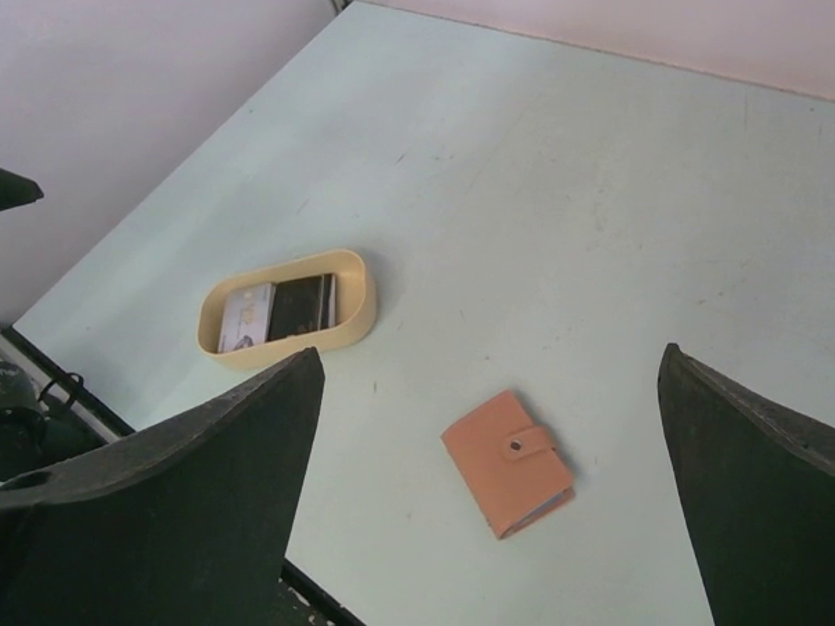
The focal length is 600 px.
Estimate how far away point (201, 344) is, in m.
0.627
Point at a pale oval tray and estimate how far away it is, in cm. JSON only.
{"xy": [341, 262], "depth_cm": 66.1}
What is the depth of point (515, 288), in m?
0.622
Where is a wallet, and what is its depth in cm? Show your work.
Pixel: (500, 446)
Opposite edges: (479, 407), (540, 515)
Size in pixels = sqrt((540 - 479)^2 + (515 - 407)^2) = 124 px
Real size ≈ 10.7 cm
Depth = focal length * real size / size in pixels = 600 * 10.7 / 124 = 51.8 cm
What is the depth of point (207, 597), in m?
0.089
